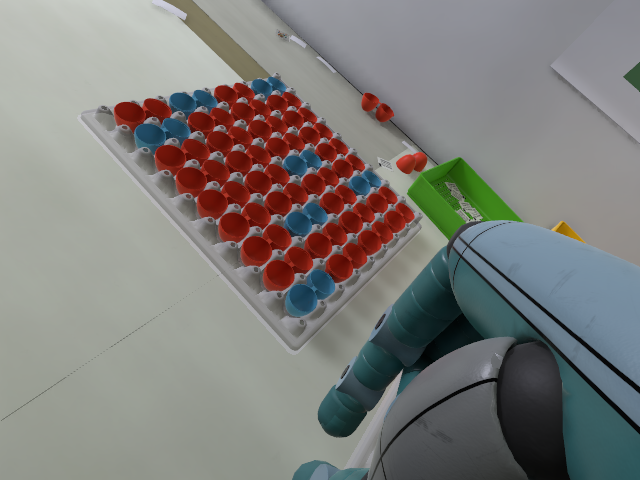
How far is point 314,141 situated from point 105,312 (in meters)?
0.369

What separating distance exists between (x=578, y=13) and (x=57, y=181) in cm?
68.0

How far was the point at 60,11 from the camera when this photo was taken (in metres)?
0.538

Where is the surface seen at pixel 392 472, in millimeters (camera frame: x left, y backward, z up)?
(-16, -96, -51)

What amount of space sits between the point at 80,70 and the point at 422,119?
1.760ft

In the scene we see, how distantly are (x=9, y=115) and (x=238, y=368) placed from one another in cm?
31.8

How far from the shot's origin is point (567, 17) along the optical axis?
24.25 inches

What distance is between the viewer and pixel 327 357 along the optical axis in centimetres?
42.6

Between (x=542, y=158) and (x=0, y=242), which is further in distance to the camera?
(x=542, y=158)

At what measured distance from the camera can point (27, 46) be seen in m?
0.476

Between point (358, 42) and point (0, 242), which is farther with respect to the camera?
point (358, 42)

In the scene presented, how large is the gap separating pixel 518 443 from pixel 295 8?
2.910 feet

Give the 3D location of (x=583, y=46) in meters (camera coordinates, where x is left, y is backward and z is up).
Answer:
(-0.371, -0.620, 0.272)

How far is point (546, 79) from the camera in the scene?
66.0cm

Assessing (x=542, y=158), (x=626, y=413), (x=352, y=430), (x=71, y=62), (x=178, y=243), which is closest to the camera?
(x=626, y=413)

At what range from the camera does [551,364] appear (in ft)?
0.257

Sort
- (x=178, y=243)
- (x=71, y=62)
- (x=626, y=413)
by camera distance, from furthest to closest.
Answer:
1. (x=71, y=62)
2. (x=178, y=243)
3. (x=626, y=413)

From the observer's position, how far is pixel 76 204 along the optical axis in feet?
1.283

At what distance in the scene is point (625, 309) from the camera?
0.073 metres

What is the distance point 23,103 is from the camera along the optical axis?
0.428m

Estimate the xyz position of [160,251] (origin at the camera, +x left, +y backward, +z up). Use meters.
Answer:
(0.146, -0.405, -0.011)

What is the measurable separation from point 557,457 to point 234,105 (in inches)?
21.57

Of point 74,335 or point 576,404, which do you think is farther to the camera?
point 74,335
